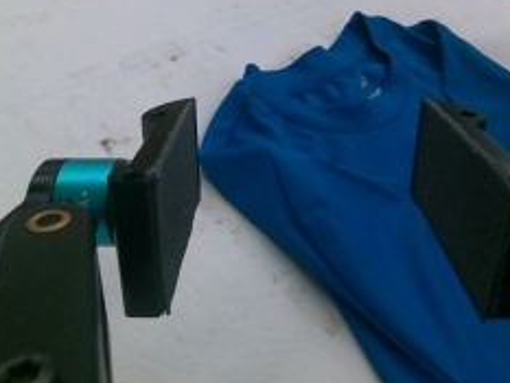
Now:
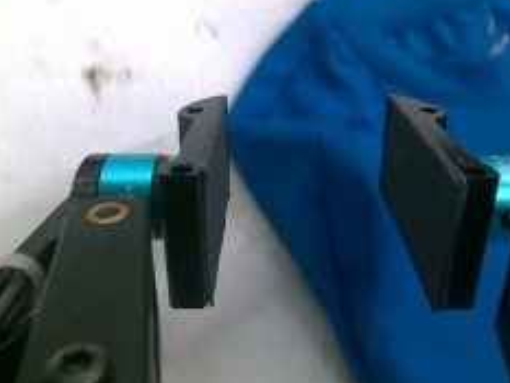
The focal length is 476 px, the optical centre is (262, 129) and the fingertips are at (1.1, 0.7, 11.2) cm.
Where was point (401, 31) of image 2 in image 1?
[302, 94]
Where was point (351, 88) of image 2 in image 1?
[270, 130]
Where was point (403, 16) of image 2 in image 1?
[302, 84]
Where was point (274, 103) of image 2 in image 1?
[226, 144]
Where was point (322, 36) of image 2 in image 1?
[247, 101]
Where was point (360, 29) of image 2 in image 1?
[272, 95]
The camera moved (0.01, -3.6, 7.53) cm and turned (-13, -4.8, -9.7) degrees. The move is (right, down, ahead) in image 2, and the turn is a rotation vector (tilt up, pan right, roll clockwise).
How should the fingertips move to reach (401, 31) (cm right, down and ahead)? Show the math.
Same point in image 1: (302, 94)
Lens distortion: small
Without the rotation = (302, 94) rotated by (13, 4.8, 9.7) degrees = (360, -8)
Parallax in x = 360 − 401 = -41 px
Pixels from centre = 360 − 262 = 98 px
Depth = (focal length × move right − pixels from centre × move ahead) ÷ parallax = (476 × 0.01 − 98 × 7.53) ÷ (-41) = (4.76 − 737.94) ÷ (-41) = -733.18 ÷ (-41) = 17.9 cm
Right of the camera = (x − centre x) × depth ÷ focal length = (401 − 262) × 17.9 ÷ 476 = 5.2 cm
Down from the camera = (y − centre y) × depth ÷ focal length = (31 − 129) × 17.9 ÷ 476 = -3.7 cm
Offset = (right, down, depth) − fingertips = (5.2, -3.7, 17.9) − (1.1, 0.7, 11.2) = (4.1, -4.4, 6.7) cm
Between the fingers? no
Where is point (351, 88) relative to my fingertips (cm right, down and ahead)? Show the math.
Same point in image 1: (270, 130)
Lens distortion: small
Without the rotation = (270, 130) rotated by (13, 4.8, 9.7) degrees = (320, 25)
Parallax in y = 25 − 88 = -63 px
Pixels from centre = 25 − 129 = -104 px
Depth = (focal length × move down − pixels from centre × move ahead) ÷ parallax = (476 × (-3.6) − (-104) × 7.53) ÷ (-63) = (-1713.6 − (-783.12)) ÷ (-63) = -930.48 ÷ (-63) = 14.8 cm
Right of the camera = (x − centre x) × depth ÷ focal length = (351 − 262) × 14.8 ÷ 476 = 2.8 cm
Down from the camera = (y − centre y) × depth ÷ focal length = (88 − 129) × 14.8 ÷ 476 = -1.3 cm
Offset = (right, down, depth) − fingertips = (2.8, -1.3, 14.8) − (1.1, 0.7, 11.2) = (1.7, -2.0, 3.6) cm
Between the fingers? no
